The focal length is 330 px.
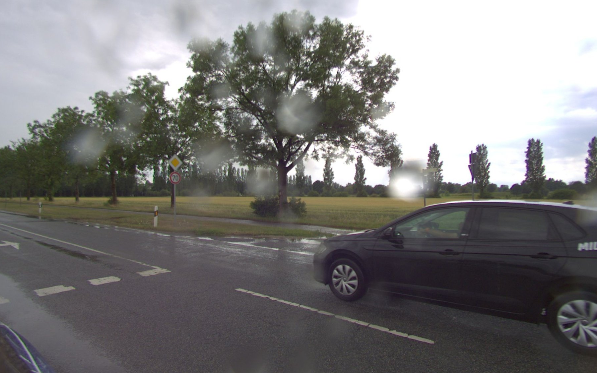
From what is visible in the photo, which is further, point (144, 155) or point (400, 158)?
point (144, 155)

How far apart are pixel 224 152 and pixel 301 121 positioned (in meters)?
9.00

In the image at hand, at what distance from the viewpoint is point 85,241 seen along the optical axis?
10.7 metres

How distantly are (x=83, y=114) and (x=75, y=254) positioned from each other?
37.7 meters

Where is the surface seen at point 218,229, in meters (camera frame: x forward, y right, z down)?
(15.26, -3.70, 1.93)

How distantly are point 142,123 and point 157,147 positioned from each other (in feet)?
12.0

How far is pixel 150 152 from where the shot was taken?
25763 millimetres

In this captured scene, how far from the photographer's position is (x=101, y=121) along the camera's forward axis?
36726 millimetres

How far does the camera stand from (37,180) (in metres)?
54.3

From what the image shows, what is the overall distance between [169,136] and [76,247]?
2138 centimetres

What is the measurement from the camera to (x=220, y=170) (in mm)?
26925

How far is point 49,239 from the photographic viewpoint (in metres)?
11.0

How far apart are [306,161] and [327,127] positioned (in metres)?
8.90

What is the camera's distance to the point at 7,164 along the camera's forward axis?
6159 centimetres

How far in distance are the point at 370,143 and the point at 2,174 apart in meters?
72.7

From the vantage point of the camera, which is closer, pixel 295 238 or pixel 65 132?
pixel 295 238

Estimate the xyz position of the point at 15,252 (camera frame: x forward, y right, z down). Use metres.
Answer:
(8.44, -7.39, 1.67)

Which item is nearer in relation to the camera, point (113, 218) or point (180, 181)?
point (180, 181)

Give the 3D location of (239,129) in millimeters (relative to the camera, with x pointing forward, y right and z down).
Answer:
(21651, -3862, -3652)

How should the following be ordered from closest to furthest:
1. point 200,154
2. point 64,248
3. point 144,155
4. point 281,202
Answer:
point 64,248, point 281,202, point 144,155, point 200,154

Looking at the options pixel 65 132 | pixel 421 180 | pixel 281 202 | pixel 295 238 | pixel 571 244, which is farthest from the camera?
pixel 65 132

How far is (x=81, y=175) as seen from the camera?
4050 cm

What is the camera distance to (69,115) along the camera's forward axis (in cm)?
3900
